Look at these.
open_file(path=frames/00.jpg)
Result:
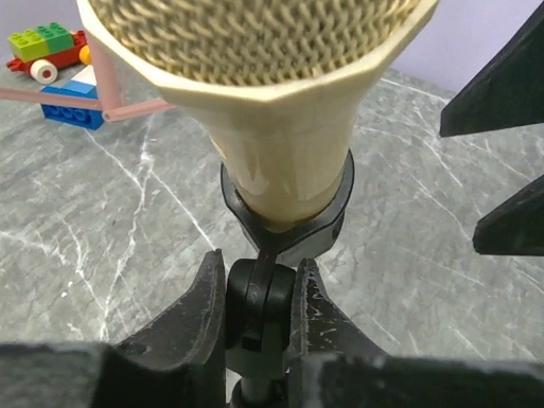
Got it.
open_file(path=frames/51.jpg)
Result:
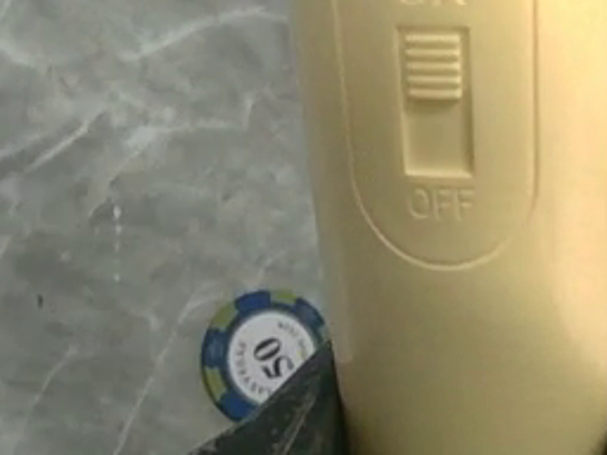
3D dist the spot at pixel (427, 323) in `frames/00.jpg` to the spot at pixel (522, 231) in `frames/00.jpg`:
251 millimeters
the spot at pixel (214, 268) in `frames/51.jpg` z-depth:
299 millimeters
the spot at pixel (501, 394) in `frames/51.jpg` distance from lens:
105 millimeters
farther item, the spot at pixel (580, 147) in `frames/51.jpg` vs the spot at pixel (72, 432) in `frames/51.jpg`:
the spot at pixel (72, 432) in `frames/51.jpg`
